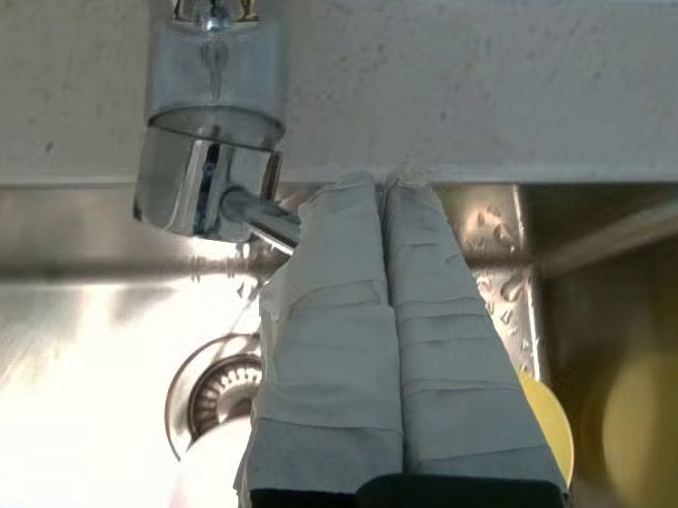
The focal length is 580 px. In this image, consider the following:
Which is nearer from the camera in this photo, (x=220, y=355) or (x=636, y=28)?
(x=636, y=28)

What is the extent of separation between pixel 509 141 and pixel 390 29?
0.076 metres

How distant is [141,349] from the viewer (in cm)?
42.6

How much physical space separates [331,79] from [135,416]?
0.960ft

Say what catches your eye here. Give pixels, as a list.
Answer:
- thin lever (260,220)

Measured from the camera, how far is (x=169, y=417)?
0.423m

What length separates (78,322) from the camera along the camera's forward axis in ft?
1.383

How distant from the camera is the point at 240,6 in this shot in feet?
0.597

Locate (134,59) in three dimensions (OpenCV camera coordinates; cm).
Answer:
(-9.1, -8.7, 25.1)

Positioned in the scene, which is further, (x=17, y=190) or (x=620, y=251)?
(x=620, y=251)

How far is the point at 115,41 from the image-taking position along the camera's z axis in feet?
0.819

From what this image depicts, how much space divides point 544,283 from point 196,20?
1.224 ft

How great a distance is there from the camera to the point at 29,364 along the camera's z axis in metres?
0.414

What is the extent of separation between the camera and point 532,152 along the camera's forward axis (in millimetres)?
272

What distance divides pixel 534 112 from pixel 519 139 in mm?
16

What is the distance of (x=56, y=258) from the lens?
392 mm

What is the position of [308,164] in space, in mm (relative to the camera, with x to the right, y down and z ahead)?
(-14, -40, 256)
